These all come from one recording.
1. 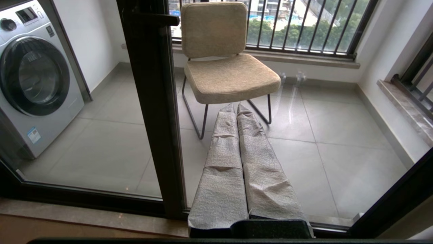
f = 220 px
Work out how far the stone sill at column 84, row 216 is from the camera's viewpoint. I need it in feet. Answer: Around 3.7 ft.
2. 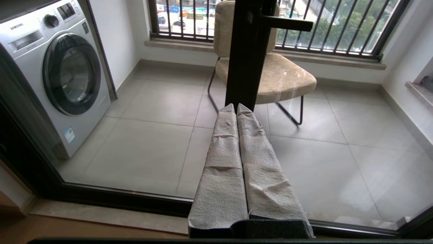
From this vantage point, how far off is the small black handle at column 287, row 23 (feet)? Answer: Around 1.4 ft.
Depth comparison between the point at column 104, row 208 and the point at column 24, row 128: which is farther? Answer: The point at column 104, row 208.
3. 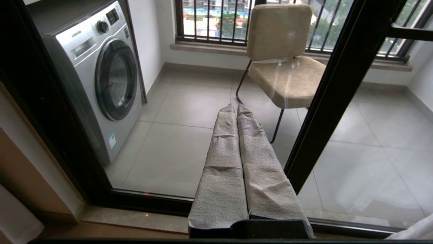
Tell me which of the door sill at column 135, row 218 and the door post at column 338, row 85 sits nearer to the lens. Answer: The door post.
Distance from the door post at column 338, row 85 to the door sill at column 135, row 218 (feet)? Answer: Around 3.6 ft.
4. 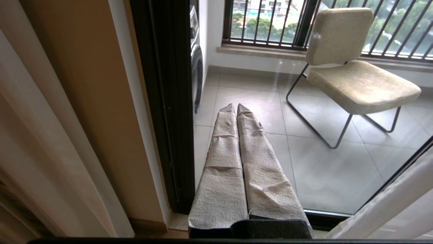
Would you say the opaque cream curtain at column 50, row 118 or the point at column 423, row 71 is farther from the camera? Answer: The point at column 423, row 71.
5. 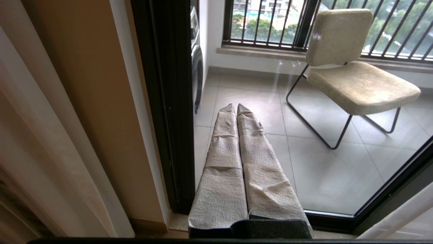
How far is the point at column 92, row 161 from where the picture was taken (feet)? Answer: Around 2.1 ft.
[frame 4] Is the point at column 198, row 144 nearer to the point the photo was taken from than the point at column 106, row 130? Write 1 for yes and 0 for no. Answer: 0
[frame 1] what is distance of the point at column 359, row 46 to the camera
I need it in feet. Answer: Around 6.2 ft.
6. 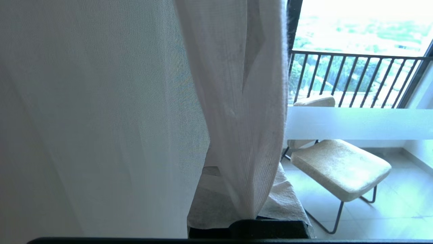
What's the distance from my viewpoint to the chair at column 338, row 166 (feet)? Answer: Around 5.3 ft.
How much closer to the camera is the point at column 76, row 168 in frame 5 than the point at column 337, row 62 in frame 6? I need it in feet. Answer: 4.6 ft.
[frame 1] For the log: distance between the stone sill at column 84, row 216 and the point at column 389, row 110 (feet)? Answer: Around 7.0 ft.
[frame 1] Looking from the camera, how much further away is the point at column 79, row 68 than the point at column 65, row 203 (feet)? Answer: Around 1.5 ft.
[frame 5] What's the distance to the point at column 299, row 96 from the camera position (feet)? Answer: Around 6.5 ft.
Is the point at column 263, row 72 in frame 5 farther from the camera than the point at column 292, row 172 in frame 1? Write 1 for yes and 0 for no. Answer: 1
